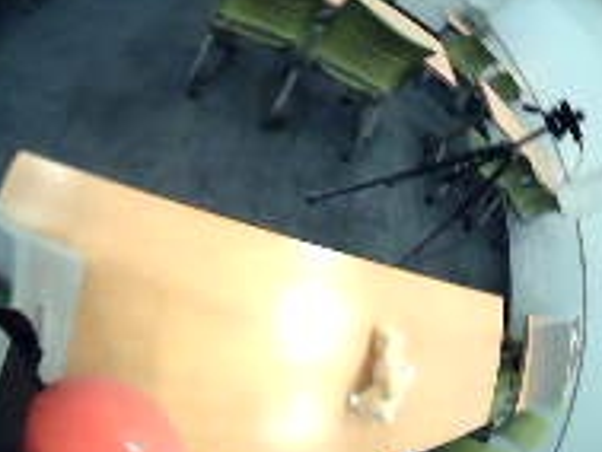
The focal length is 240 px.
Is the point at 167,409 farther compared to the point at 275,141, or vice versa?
the point at 275,141

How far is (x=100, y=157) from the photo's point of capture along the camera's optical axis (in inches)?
37.91

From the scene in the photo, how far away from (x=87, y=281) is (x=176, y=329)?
0.542 ft

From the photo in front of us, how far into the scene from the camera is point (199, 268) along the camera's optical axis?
1.172ft

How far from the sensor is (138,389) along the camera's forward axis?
0.863 feet

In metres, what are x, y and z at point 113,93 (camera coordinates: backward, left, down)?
(-1.089, 1.103, -0.839)

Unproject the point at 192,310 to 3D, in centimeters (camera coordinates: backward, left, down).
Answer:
(-33.4, 16.7, 12.9)

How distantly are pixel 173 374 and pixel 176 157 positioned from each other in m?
1.114

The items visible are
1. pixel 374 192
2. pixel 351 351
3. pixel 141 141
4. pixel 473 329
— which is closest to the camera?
pixel 351 351

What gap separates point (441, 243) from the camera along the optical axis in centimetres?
167.0

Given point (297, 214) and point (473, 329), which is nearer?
point (473, 329)

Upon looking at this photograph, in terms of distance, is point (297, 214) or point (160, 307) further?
point (297, 214)

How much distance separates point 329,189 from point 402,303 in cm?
99.8

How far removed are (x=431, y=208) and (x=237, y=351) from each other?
1806 mm

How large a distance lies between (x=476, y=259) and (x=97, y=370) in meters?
2.395

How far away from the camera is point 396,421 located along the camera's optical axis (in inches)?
15.97

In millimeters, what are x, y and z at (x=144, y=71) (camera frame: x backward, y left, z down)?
(-1219, 981, -1043)

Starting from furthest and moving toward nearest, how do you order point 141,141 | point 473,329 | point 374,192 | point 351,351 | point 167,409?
point 374,192 → point 141,141 → point 473,329 → point 351,351 → point 167,409

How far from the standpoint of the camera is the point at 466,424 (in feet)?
1.579

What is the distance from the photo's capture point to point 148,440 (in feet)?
0.781

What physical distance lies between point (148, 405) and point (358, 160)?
1.625 meters

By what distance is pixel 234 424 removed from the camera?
29.9 centimetres

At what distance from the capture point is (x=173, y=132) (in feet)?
3.819
